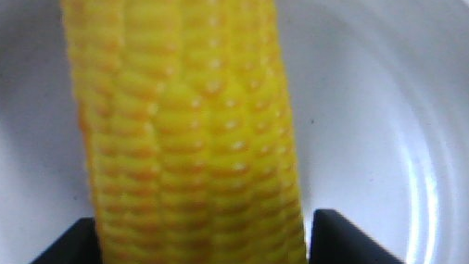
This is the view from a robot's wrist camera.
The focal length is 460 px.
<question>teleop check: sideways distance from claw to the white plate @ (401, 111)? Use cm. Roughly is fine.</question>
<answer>Right by 5 cm.</answer>
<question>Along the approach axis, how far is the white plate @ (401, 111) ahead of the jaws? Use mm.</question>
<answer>9 mm.</answer>
